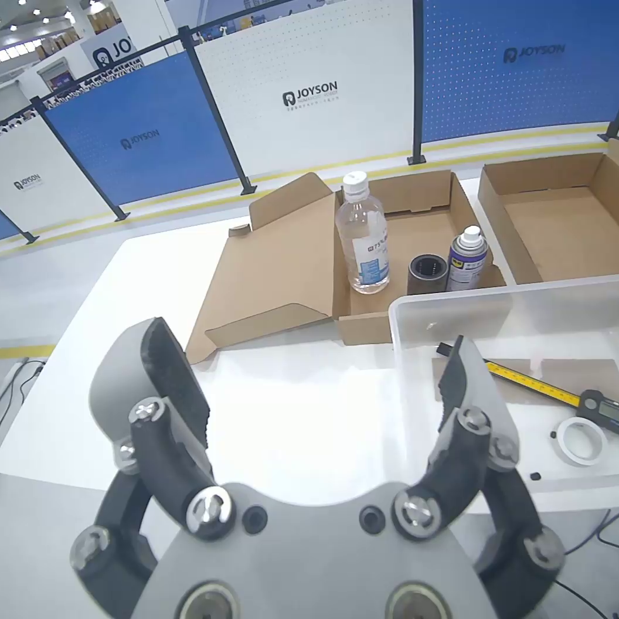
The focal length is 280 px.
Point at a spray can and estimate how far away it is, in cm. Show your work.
Position in the image: (468, 250)
Opposite edges: (449, 256), (484, 262)
Size in pixels = sqrt((484 - 449)**2 + (262 - 256)**2) = 36 px
True size ~ 4.3 cm
Distance = focal length * true size / size in pixels = 280 * 4.3 / 36 = 33.4 cm
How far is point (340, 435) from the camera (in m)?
0.343
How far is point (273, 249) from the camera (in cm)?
53.2
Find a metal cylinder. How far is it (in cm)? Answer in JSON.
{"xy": [427, 271], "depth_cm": 39.9}
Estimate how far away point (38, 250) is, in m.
3.064
